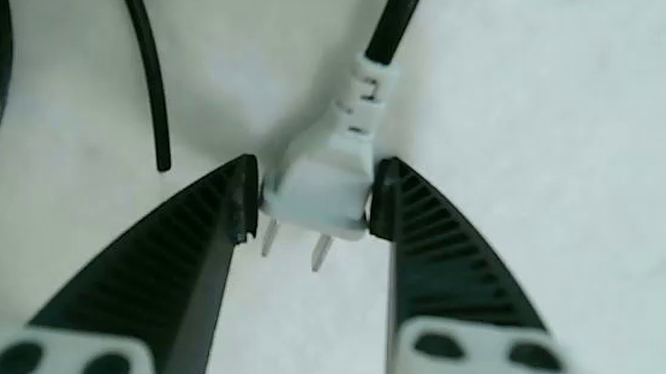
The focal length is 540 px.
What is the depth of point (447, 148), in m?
0.11
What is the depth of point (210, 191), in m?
0.11
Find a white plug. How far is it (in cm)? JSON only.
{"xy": [320, 187], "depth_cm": 11.9}
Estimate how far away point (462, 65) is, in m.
0.10
